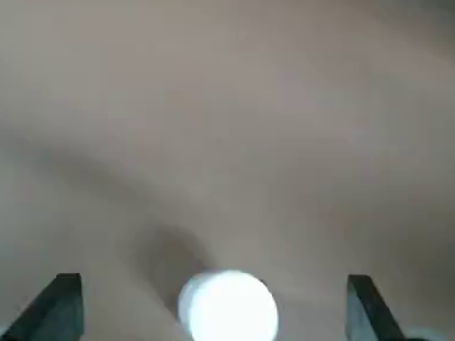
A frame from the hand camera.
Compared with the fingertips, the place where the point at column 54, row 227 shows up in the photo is higher.
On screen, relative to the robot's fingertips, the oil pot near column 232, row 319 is lower.
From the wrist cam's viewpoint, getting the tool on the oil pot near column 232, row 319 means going down.
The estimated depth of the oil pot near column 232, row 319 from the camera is 0.291 m.
